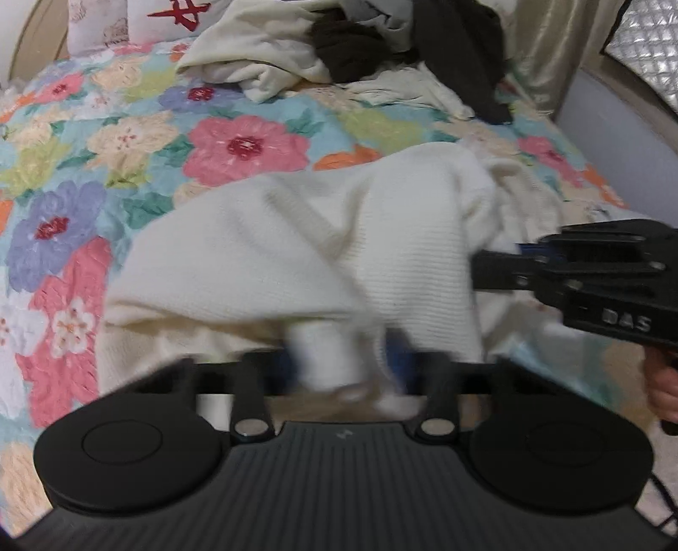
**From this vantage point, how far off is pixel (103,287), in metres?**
0.221

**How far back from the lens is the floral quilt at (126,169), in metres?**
0.307

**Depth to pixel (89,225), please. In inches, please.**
10.0

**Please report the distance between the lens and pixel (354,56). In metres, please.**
0.458

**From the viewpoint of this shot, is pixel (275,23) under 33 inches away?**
Yes

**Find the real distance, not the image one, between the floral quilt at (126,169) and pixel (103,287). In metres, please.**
0.171

